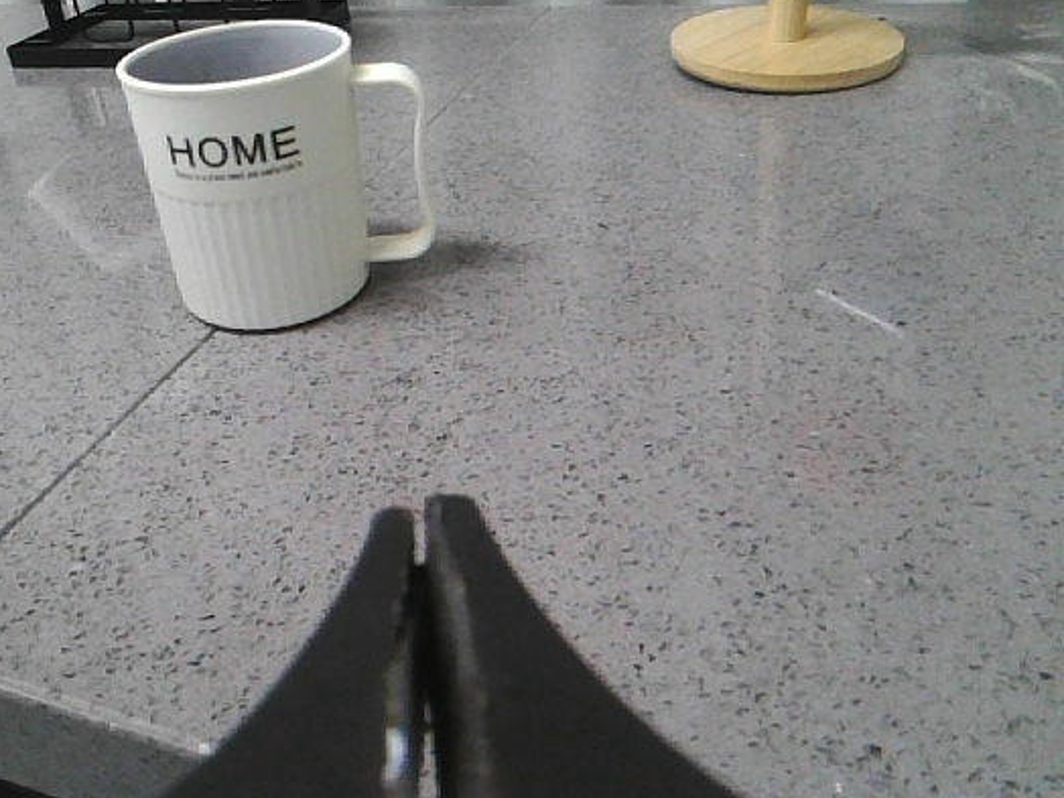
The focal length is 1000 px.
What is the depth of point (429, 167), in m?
0.498
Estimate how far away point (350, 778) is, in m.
0.064
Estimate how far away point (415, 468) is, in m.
0.299
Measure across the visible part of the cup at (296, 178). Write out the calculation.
True span ≈ 11.2 cm
Edge pixels: (251, 21), (334, 308)
Apparent span = √((334 − 251)² + (308 − 21)²) = 299 px
